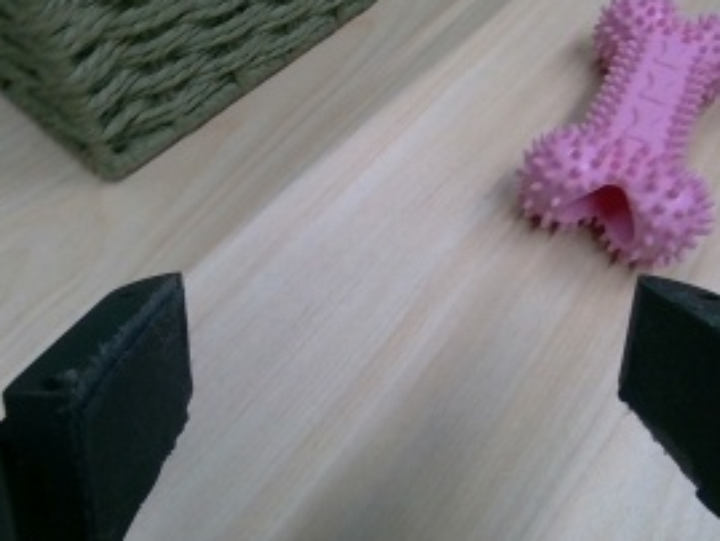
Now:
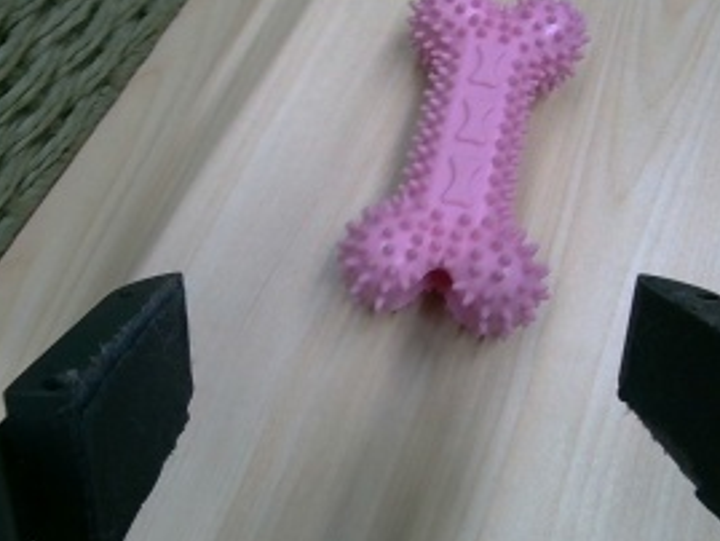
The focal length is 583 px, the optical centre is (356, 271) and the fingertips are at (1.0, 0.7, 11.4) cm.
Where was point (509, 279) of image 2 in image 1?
[682, 201]
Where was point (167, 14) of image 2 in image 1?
out of view
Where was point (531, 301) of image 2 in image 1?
[697, 227]
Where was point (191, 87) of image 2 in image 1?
[396, 39]
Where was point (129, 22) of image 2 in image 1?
out of view
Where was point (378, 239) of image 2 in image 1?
[567, 146]
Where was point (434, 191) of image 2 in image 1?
[618, 126]
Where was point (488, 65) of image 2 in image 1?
[671, 54]
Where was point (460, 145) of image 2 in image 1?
[643, 101]
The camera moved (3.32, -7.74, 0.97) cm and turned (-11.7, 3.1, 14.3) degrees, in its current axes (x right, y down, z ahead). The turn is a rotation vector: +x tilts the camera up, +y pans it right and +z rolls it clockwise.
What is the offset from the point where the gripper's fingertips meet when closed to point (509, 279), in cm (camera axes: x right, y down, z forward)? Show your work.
Match in image 1: (682, 201)
Lens distortion: small
With the camera's turn undone = (682, 201) rotated by (11.7, -3.1, -14.3) degrees = (617, 1)
Disparity in y = 1 - 279 = -278 px
Pixels from centre = 1 - 271 = -270 px
Depth = (focal length × move down - pixels from centre × move ahead) / disparity = (583 × (-7.74) - (-270) × 0.97) / (-278) = (-4512.42 - (-261.9)) / (-278) = -4250.52 / (-278) = 15.3 cm
Right of the camera = (x - centre x) × depth / focal length = (509 - 356) × 15.3 / 583 = 4.0 cm
Down from the camera = (y - centre y) × depth / focal length = (279 - 271) × 15.3 / 583 = 0.2 cm
Offset = (right, down, depth) - fingertips = (4.0, 0.2, 15.3) - (1.0, 0.7, 11.4) = (3.0, -0.5, 3.9) cm
Would closing now pinch that exact spot? no
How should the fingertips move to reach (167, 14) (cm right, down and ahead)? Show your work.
Match in image 1: out of view, so can't triangulate
Depth by eye ≈ 21.1 cm
Right of the camera = (x - centre x) × depth / focal length = (167 - 356) × 21.1 / 583 = -6.8 cm
Down from the camera = (y - centre y) × depth / focal length = (14 - 271) × 21.1 / 583 = -9.3 cm
Offset = (right, down, depth) - fingertips = (-6.8, -9.3, 21.1) - (1.0, 0.7, 11.4) = (-7.8, -10.0, 9.7) cm
Would closing now pinch that exact spot? no
